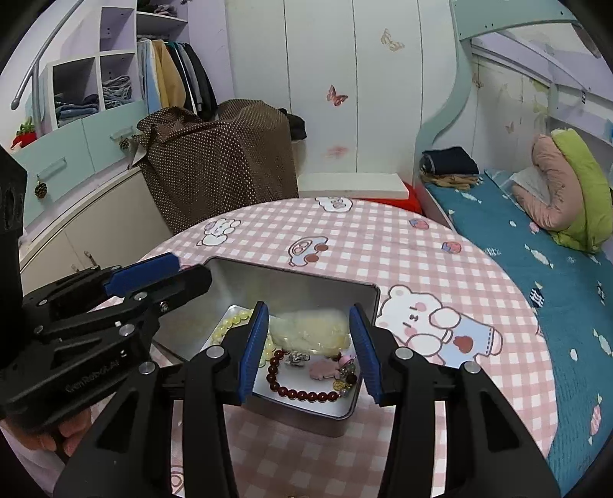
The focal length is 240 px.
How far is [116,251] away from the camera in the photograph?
660 millimetres

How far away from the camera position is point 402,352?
7.4cm

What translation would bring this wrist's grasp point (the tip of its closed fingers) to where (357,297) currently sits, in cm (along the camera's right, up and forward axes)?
(3.5, 0.2, 3.6)

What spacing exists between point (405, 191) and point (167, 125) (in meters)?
1.199

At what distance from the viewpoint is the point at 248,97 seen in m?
1.217

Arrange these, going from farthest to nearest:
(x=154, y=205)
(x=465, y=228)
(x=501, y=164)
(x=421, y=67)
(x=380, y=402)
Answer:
(x=501, y=164), (x=421, y=67), (x=154, y=205), (x=465, y=228), (x=380, y=402)

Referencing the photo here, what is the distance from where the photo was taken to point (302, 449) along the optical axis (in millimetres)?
121

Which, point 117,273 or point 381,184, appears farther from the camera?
point 381,184

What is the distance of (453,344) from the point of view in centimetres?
17.2

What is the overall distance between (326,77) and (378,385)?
1.467 metres

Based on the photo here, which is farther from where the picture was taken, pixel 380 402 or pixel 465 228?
pixel 465 228

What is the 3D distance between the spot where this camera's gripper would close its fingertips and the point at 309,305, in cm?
6.1

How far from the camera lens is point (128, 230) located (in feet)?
2.362

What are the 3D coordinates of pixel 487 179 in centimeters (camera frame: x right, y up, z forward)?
(119.4, 45.8, 117.6)

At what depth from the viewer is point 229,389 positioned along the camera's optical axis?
2.43 inches

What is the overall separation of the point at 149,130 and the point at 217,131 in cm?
37.0

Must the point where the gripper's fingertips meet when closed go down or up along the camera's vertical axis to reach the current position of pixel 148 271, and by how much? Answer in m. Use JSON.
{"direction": "up", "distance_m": 0.022}

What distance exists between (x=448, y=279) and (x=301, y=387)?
0.198 metres

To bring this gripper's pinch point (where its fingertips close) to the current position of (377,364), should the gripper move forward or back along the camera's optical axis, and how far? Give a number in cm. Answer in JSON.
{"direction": "back", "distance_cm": 5.5}

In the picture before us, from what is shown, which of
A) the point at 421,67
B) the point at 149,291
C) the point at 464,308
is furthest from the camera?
the point at 421,67

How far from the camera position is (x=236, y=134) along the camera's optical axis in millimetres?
679

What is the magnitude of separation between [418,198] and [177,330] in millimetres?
1413

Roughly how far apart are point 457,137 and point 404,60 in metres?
0.584

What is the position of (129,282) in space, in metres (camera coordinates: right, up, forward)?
(-0.114, -0.022, 0.121)

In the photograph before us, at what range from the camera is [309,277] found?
17.0cm

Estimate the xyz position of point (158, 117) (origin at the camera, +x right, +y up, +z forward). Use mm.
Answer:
(-650, 578, 770)

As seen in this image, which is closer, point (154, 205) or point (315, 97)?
point (154, 205)
